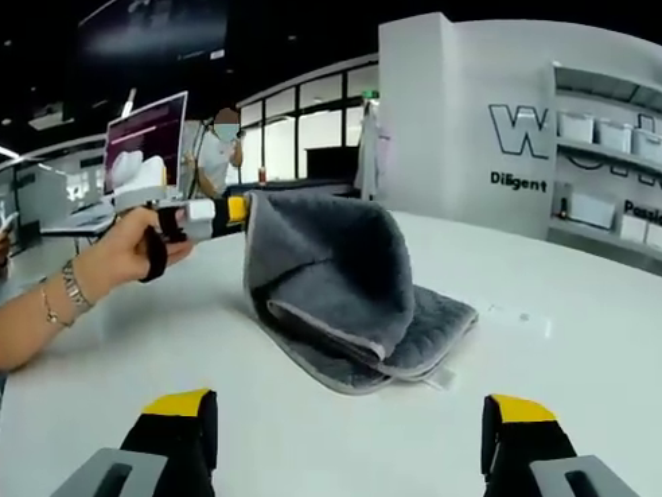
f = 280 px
camera range to pixel (174, 189) - 22.2 inches.
camera depth of pixel (564, 299) - 14.0 inches.
camera depth of pixel (207, 295) - 15.7 inches.
depth at the grey towel at (341, 284) - 12.3 inches.
nearer item, pixel (326, 78) vs pixel (411, 256) - Pixel (411, 256).
